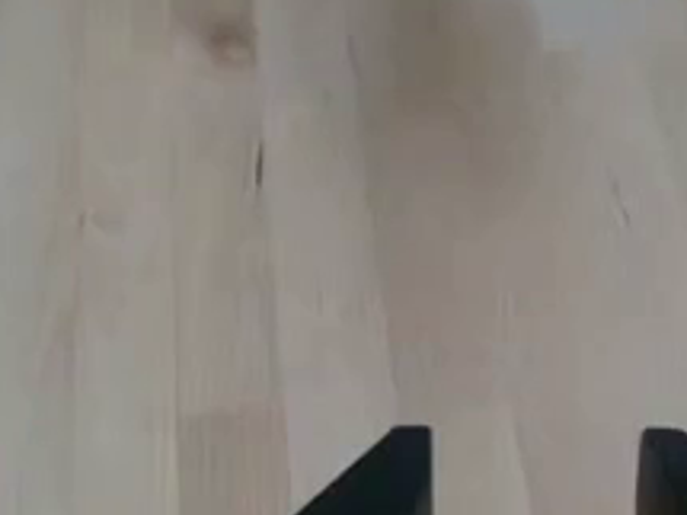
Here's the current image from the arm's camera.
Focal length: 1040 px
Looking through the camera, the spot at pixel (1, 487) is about 0.45 m away.
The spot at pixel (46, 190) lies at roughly 0.52 m from the camera.
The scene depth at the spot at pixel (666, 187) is 0.46 m.
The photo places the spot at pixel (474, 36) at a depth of 0.52 m.
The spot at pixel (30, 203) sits 0.52 m from the camera.
